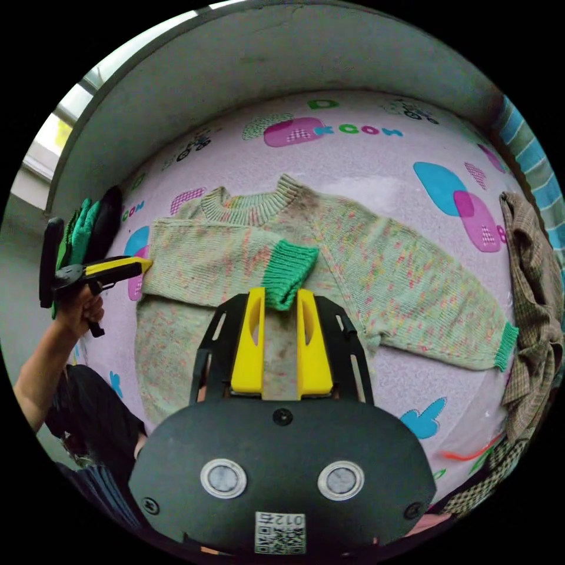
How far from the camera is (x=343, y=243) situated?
0.183 meters

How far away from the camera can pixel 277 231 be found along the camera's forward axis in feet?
0.656

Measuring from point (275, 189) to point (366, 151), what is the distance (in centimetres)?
17.5

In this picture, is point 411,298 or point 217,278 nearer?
point 411,298

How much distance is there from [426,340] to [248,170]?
1.187 ft

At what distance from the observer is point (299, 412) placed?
0.044 metres

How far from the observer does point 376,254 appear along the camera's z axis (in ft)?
0.565

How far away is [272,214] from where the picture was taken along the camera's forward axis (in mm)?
208

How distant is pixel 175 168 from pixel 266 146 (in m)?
0.271

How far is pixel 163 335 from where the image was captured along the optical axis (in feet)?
0.708

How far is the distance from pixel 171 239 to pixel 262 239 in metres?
0.169

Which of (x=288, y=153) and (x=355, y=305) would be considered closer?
(x=355, y=305)

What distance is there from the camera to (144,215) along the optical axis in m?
0.310

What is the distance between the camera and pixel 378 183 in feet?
0.609

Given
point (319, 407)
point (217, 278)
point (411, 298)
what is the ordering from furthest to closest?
point (217, 278) > point (411, 298) > point (319, 407)

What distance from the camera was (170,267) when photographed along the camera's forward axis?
227 mm

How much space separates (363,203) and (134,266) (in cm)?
36.3

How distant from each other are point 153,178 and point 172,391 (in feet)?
1.845

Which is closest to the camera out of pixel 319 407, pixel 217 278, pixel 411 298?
pixel 319 407

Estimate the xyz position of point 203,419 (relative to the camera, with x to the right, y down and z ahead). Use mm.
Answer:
(-25, 42, 39)

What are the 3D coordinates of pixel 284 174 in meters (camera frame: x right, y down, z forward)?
(0.003, -0.153, 0.192)

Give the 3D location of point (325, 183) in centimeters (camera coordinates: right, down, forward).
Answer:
(6.2, -14.9, 20.3)
